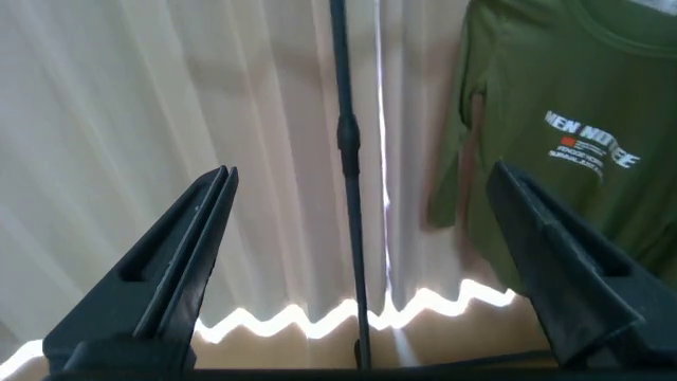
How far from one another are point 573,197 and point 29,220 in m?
1.15

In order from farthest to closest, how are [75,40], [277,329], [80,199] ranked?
1. [277,329]
2. [80,199]
3. [75,40]

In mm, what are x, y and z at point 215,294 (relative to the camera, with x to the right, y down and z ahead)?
(-362, 312, 1020)

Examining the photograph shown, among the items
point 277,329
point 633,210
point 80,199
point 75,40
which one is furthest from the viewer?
point 277,329

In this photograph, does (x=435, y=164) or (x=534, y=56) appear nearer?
(x=534, y=56)

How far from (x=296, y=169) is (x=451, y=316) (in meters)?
0.65

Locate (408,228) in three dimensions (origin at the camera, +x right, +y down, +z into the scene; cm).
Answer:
(18.4, 9.6, 87.3)

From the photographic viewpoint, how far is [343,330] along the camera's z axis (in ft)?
3.36

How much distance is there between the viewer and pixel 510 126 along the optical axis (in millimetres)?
514

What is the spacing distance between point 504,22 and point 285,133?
0.44m

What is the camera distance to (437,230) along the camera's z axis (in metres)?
0.86

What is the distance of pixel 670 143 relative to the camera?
1.242 feet

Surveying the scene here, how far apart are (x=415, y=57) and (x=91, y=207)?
31.95 inches

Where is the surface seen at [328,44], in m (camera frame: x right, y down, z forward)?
(-0.015, -0.271, 0.637)

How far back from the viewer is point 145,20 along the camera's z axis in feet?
1.93

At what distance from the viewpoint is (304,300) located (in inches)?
40.49

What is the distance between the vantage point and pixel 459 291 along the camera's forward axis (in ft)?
3.32

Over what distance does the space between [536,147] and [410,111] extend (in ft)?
0.88

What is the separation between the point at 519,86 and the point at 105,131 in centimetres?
77.1

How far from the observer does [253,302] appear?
103.4 cm

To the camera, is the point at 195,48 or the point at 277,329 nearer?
the point at 195,48

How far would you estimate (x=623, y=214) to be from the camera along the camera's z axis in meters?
0.44

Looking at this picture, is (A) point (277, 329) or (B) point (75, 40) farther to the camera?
(A) point (277, 329)
